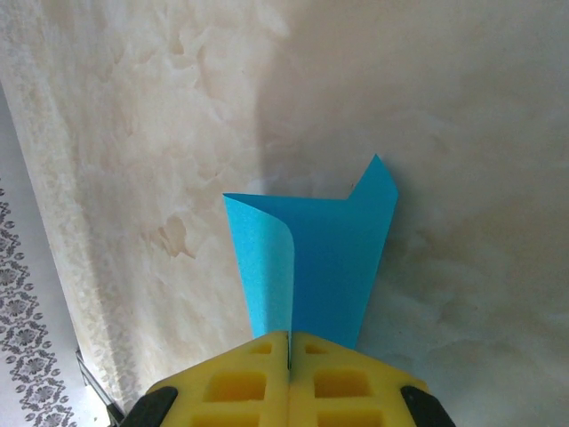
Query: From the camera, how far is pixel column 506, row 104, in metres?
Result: 0.077 m.
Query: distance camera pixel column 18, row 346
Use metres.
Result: 0.632 m.
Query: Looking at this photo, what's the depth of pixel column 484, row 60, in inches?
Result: 3.1 in.
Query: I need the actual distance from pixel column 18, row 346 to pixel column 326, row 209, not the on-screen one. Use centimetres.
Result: 76.5 cm.
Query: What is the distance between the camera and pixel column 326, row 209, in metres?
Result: 0.102 m.
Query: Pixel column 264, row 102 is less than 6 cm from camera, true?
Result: No.
